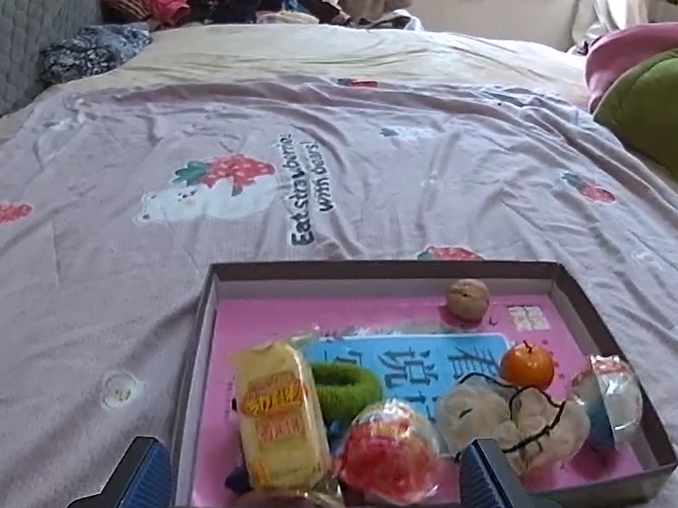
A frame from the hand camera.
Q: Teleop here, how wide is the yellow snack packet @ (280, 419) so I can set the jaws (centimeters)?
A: 4.4 centimeters
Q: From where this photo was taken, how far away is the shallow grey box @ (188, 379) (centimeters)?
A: 34.1 centimeters
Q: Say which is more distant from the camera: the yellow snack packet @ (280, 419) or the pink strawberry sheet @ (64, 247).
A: The pink strawberry sheet
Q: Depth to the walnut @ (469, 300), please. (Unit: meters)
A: 0.414 meters
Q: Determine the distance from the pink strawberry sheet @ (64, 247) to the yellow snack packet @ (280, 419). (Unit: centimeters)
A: 33.8 centimeters
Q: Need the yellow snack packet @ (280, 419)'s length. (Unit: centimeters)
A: 8.2 centimeters
